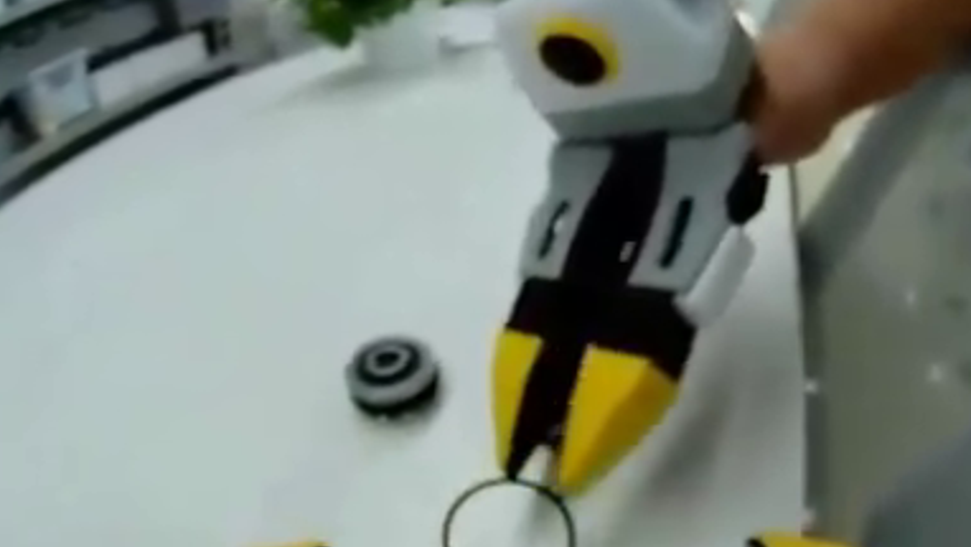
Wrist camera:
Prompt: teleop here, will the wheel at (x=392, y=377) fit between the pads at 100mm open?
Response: Yes

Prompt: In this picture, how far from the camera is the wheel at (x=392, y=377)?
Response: About 8.9in

